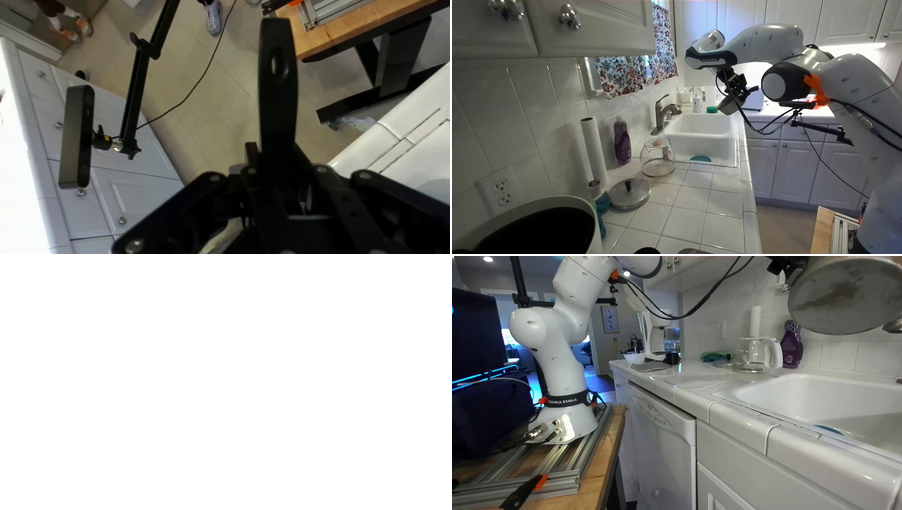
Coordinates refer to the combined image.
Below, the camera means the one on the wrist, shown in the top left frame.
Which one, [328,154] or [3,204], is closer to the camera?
[3,204]

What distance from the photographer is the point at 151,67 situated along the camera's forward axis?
6.906 feet

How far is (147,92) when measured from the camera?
6.758 ft

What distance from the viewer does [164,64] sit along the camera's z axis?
2.043 m

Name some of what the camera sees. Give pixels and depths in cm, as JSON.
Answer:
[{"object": "jointed mount", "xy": [75, 137], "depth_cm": 40.8}]

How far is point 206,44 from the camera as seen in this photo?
1888mm

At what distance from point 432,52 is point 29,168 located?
1.631m

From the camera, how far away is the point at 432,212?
0.312 ft

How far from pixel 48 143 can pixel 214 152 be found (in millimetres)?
917

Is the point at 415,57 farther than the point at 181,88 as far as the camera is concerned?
No

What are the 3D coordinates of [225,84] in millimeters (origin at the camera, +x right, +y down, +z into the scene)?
(-10, -295, 1724)

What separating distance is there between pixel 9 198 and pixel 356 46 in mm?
1515

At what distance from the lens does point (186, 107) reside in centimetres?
182.4

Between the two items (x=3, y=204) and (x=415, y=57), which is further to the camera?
(x=415, y=57)

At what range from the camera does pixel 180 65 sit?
6.417 ft

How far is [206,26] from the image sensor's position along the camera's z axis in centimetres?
192.8

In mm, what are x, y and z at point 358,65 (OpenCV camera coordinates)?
(689, -333, 1354)

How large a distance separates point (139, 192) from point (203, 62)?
1.073m
